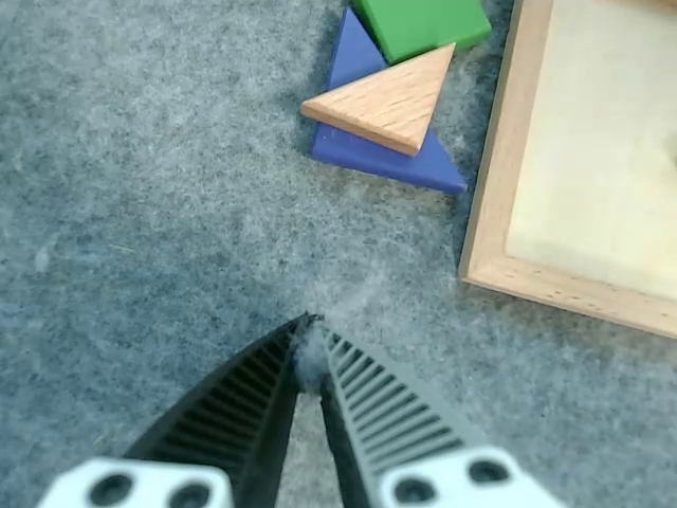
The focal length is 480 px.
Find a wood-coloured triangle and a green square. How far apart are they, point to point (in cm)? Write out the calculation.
Wood-coloured triangle: at (391, 101), depth ≈ 13.2 cm
Green square: at (418, 21), depth ≈ 14.5 cm
Gap across the image ≈ 3.0 cm
Depth gap = 14.5 - 13.2 = 1.3 cm
Distance = sqrt(gap across the image^2 + depth gap^2) = sqrt(3.0^2 + 1.3^2) = 3.3 cm
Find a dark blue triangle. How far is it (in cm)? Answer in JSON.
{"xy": [365, 148], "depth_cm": 13.7}
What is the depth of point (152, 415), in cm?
13.2
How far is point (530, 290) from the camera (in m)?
0.137
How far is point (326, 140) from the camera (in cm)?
13.7
